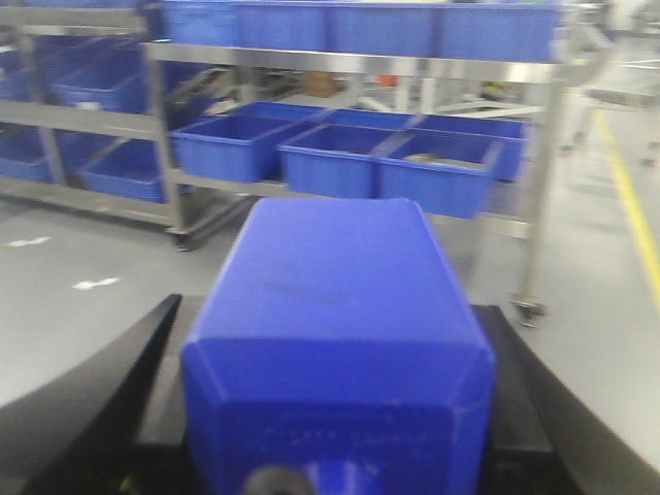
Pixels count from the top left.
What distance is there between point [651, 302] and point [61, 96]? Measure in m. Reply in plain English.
~2.58 m
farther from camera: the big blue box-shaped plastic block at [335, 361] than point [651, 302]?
No.
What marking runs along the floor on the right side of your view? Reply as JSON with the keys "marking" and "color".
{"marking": "straight line", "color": "yellow"}
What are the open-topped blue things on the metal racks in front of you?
Plastic storage bins
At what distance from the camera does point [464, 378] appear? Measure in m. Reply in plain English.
Somewhere near 0.07 m.
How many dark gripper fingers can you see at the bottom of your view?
Two
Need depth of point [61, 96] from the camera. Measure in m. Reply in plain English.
That's 2.31 m.
